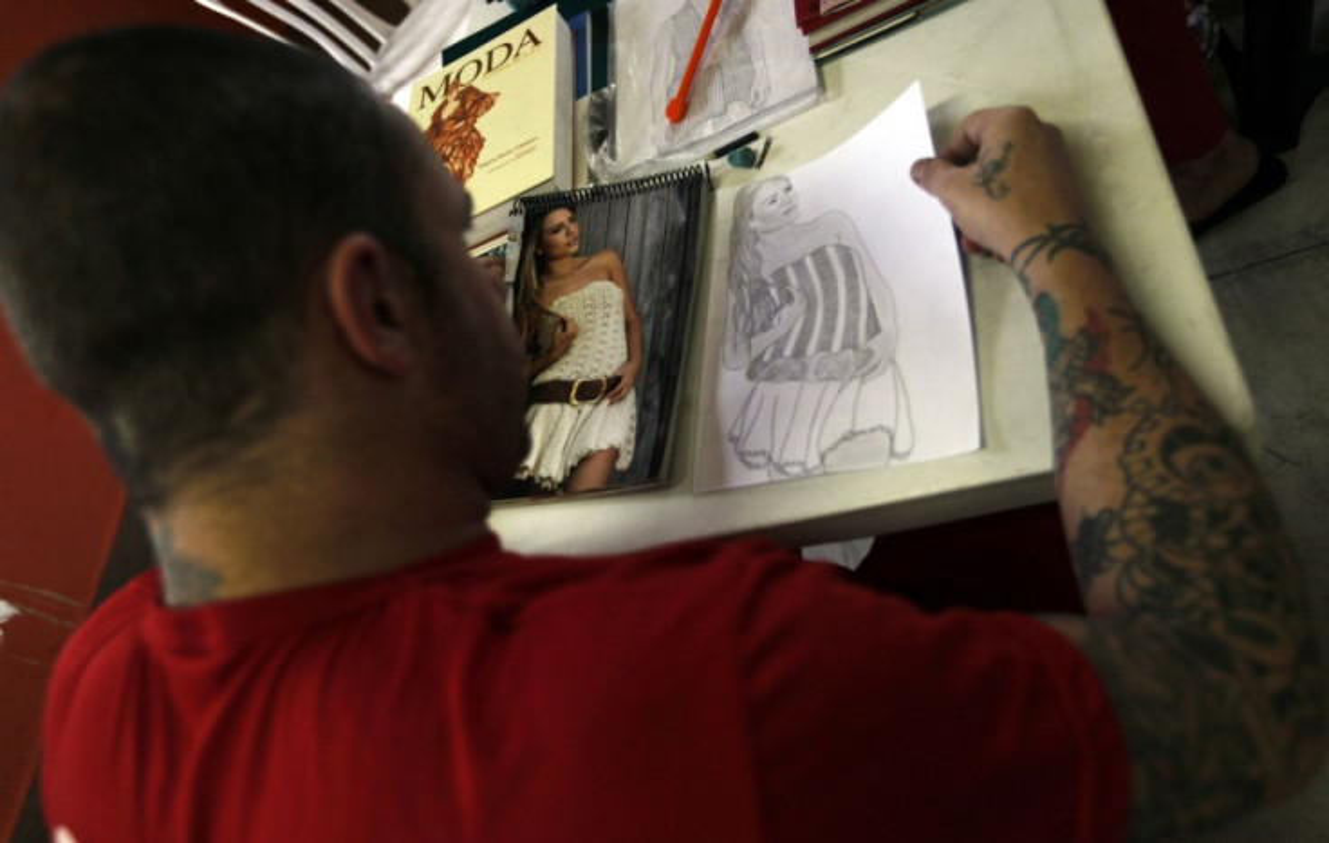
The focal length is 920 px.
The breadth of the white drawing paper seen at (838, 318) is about 0.188 m.
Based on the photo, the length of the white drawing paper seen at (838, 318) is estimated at 0.286 m.
